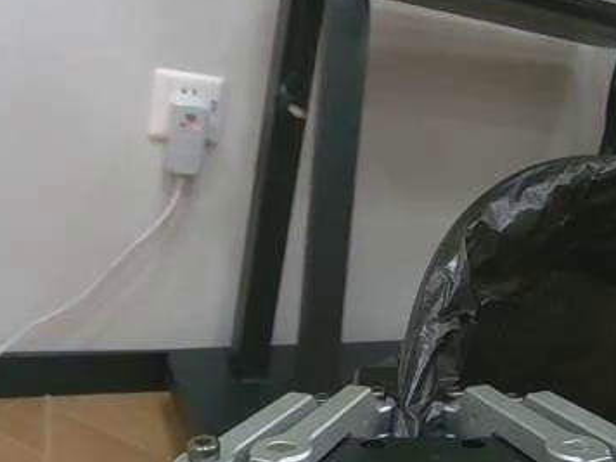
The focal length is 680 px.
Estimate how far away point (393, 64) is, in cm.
94.1
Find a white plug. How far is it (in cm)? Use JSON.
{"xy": [187, 130], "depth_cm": 82.4}
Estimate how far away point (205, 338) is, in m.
0.949
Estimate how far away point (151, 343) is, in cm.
92.3
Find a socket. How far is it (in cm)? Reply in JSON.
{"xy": [172, 82], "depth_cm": 82.8}
